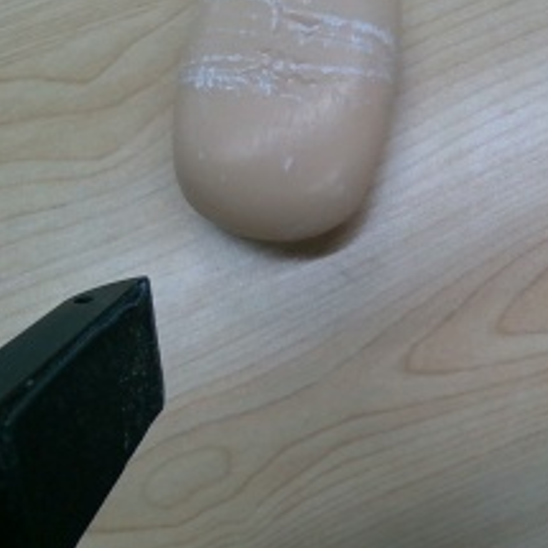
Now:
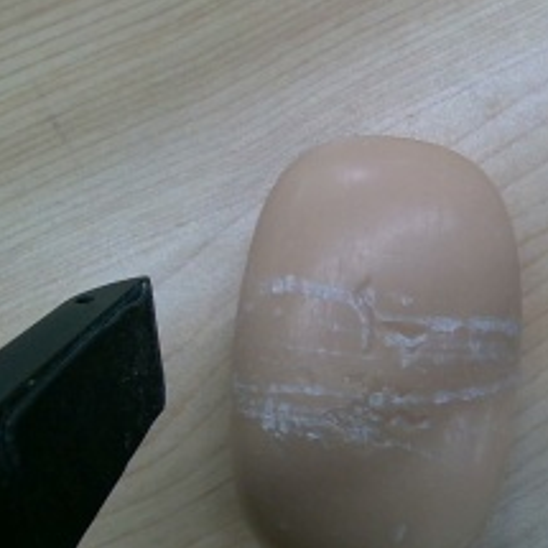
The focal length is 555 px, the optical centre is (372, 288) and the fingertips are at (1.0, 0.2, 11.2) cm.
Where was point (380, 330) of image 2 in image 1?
[285, 19]
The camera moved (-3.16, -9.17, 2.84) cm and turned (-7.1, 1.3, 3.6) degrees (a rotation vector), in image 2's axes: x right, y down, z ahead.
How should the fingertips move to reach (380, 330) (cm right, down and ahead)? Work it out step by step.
Match in image 1: (285, 19)
Lens distortion: small
With the camera's turn undone = (285, 19) rotated by (7.1, -1.3, -3.6) degrees = (245, -66)
Parallax in y = -66 − 330 = -396 px
Pixels from centre = -66 − 288 = -354 px
Depth = (focal length × move down − pixels from centre × move ahead) ÷ parallax = (555 × (-9.17) − (-354) × 2.84) ÷ (-396) = (-5089.35 − (-1005.36)) ÷ (-396) = -4083.99 ÷ (-396) = 10.3 cm
Right of the camera = (x − centre x) × depth ÷ focal length = (380 − 372) × 10.3 ÷ 555 = 0.1 cm
Down from the camera = (y − centre y) × depth ÷ focal length = (330 − 288) × 10.3 ÷ 555 = 0.8 cm
From the fingertips = (right, down, depth) − fingertips = (0.1, 0.8, 10.3) − (1.0, 0.2, 11.2) = (-0.9, 0.6, -0.9) cm
If I closed now, would that point be between the fingertips? yes
